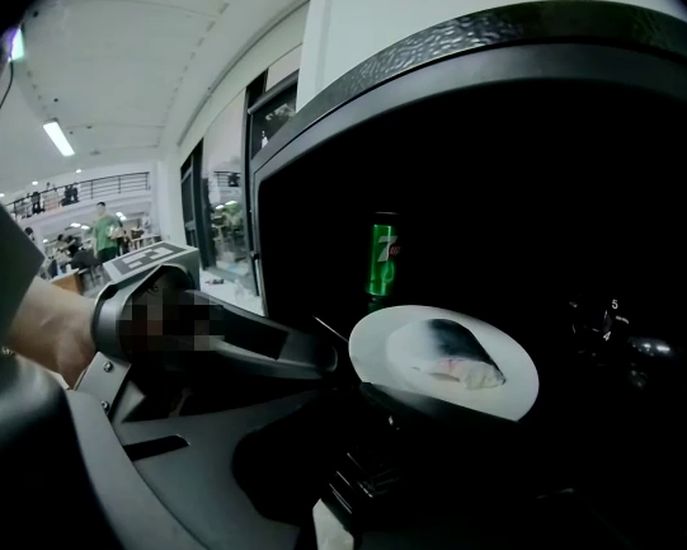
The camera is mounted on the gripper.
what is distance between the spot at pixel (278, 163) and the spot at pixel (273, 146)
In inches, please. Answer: 0.8 in
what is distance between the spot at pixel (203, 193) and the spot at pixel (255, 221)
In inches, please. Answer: 108.4 in
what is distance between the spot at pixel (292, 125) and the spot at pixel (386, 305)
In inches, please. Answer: 8.7 in
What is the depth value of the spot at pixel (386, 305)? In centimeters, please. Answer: 25.2 cm
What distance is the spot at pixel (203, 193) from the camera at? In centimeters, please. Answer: 212.1 cm
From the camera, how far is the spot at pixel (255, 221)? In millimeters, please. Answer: 201 mm
